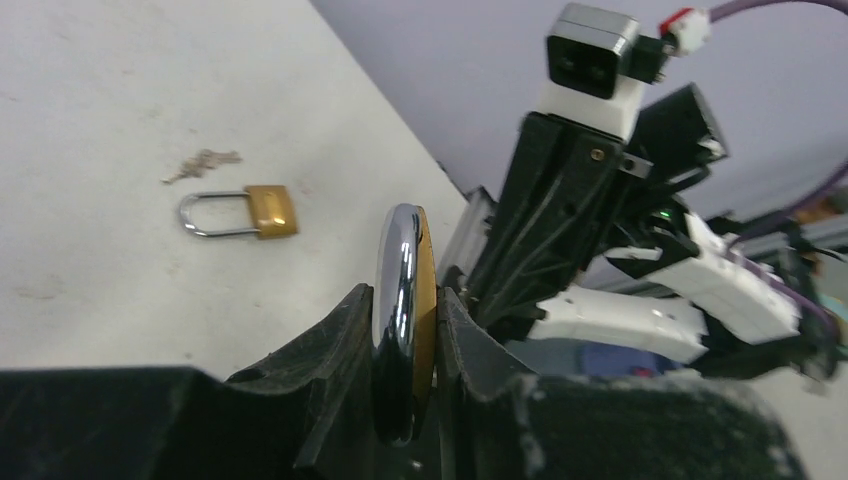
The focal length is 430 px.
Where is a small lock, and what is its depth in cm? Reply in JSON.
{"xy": [269, 200], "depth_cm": 45.0}
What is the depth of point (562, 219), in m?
0.237
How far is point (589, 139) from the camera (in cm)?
23.5
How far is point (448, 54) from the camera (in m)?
0.663
